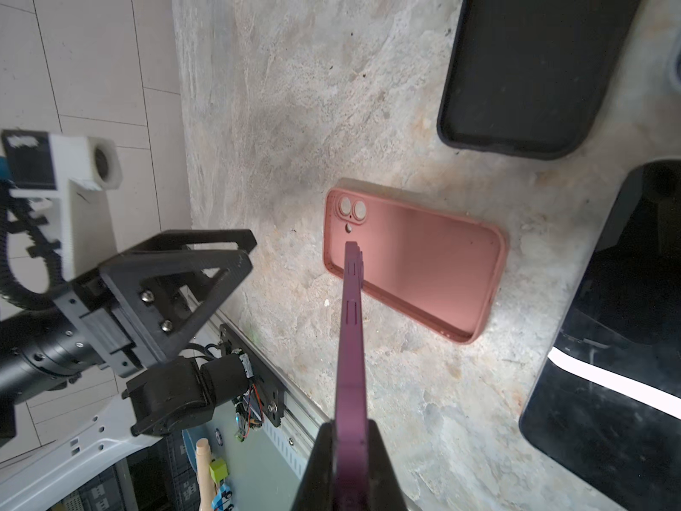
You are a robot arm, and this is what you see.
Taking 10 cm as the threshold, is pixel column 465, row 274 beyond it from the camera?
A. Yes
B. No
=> A.
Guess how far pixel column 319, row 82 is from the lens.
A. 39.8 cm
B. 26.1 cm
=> B.
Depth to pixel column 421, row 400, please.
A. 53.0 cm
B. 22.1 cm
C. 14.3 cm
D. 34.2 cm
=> B.
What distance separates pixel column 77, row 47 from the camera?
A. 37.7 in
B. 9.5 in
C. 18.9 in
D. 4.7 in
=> C.
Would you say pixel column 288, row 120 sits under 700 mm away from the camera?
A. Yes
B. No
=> A.
